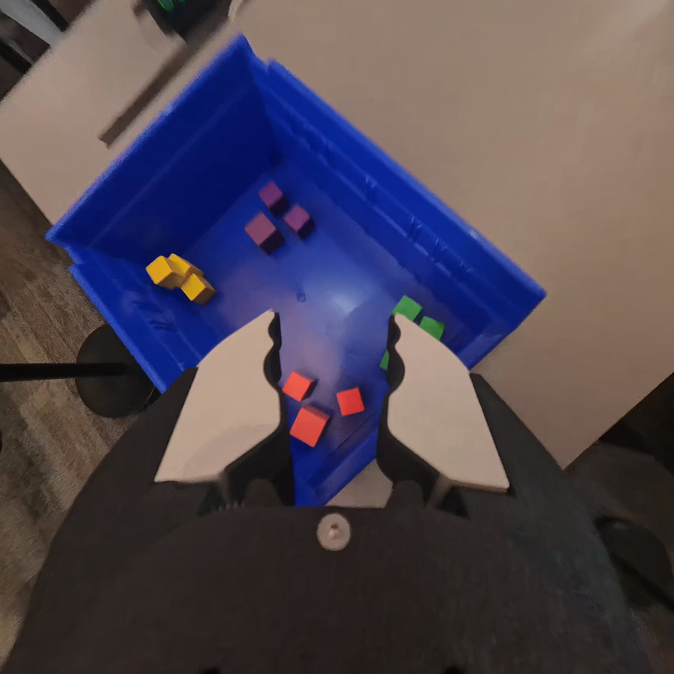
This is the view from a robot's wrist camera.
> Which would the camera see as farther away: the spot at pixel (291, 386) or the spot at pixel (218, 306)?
The spot at pixel (218, 306)
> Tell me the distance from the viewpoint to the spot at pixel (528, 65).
About 27.5 cm
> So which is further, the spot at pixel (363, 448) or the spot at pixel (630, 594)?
The spot at pixel (630, 594)
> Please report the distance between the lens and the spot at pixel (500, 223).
About 26.6 cm
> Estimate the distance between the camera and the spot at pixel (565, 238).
About 25.6 cm
